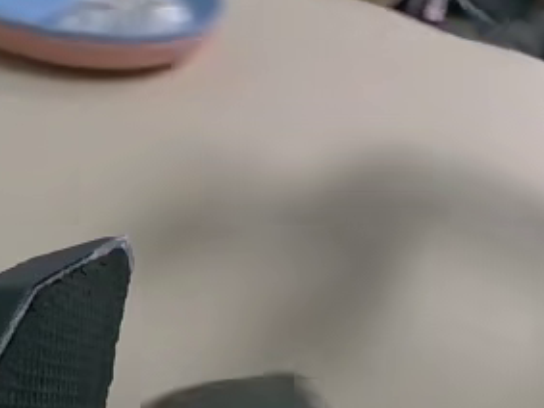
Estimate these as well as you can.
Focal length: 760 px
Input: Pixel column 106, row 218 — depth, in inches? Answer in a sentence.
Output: Relative to the camera, pixel column 106, row 218 sits at a depth of 13 in.
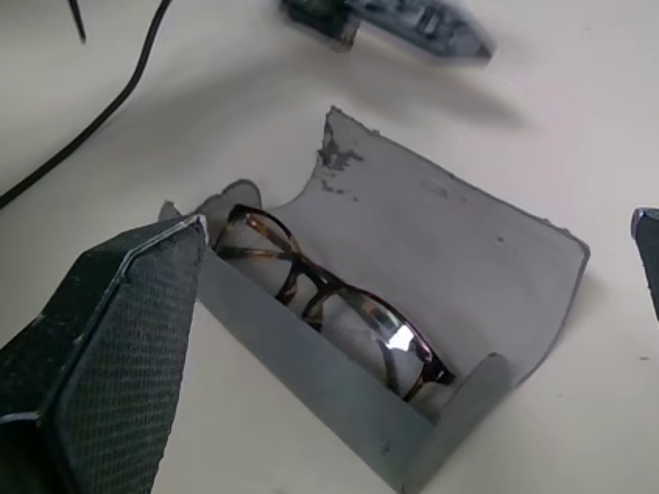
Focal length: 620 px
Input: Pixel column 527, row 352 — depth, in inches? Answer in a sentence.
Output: Relative to the camera, pixel column 527, row 352 sits at a depth of 9 in.
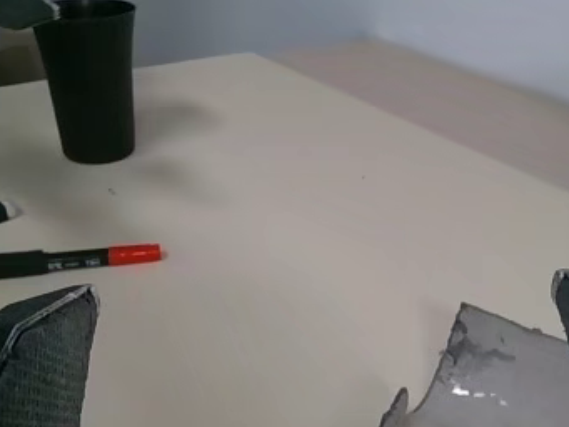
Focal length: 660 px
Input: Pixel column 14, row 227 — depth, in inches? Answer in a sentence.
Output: Relative to the camera, pixel column 14, row 227 sits at a depth of 17 in.
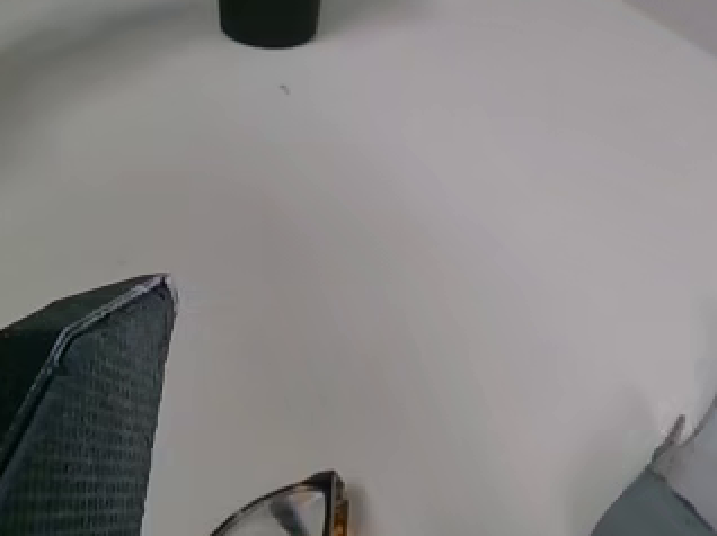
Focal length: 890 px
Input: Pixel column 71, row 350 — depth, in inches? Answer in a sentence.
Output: Relative to the camera, pixel column 71, row 350 sits at a depth of 3 in.
